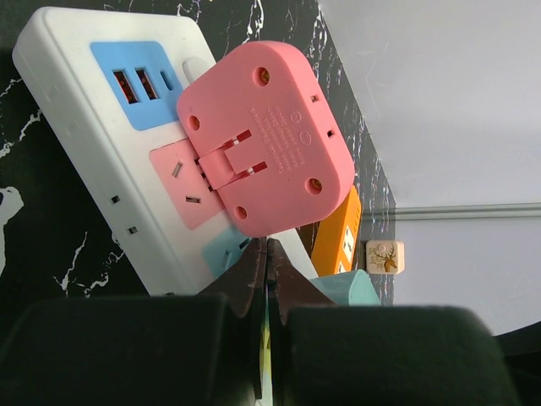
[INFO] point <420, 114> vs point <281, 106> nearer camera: point <281, 106>
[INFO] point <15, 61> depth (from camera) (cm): 11
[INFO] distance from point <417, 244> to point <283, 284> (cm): 88
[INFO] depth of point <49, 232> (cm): 13
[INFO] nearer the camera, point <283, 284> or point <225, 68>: point <283, 284>
